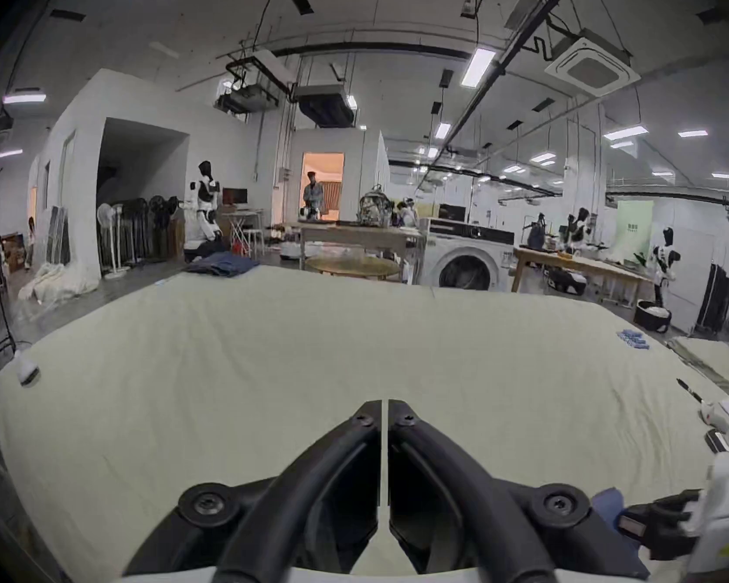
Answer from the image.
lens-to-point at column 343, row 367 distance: 0.43 metres
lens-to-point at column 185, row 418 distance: 0.26 metres
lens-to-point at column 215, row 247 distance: 3.13 metres
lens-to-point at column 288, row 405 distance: 0.33 metres
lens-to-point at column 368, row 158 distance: 5.77 metres
